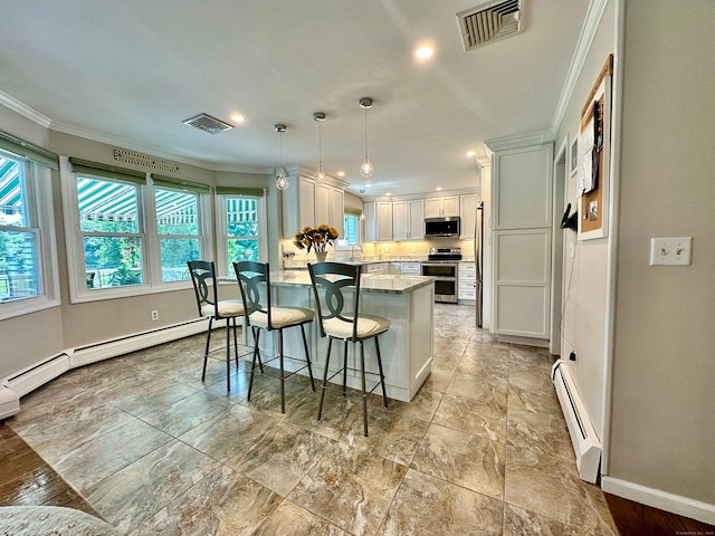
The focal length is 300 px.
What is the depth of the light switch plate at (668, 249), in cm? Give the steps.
Edges: (649, 251), (691, 251)
Actual size: about 17.5 cm
Size in the image = 691 - 649 = 42 px
Distance = focal length * actual size / size in the image = 300 * 17.5 / 42 = 125.0 cm
